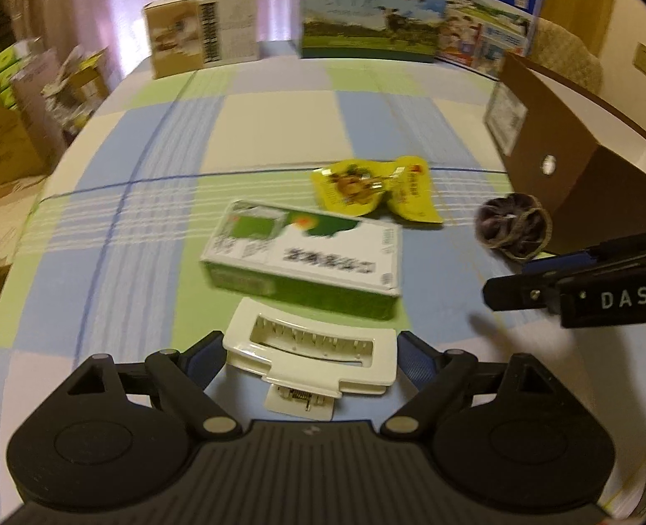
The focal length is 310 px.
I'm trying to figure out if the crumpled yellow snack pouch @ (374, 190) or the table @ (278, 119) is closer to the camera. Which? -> Comparing the crumpled yellow snack pouch @ (374, 190) with the table @ (278, 119), the nearer to the camera is the crumpled yellow snack pouch.
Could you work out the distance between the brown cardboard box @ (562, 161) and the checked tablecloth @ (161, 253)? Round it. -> Between the brown cardboard box @ (562, 161) and the checked tablecloth @ (161, 253), the distance is 33 cm.
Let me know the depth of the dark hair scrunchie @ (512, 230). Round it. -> From where the picture was taken, the dark hair scrunchie @ (512, 230) is about 20 cm away.
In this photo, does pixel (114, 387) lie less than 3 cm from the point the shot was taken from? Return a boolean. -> false
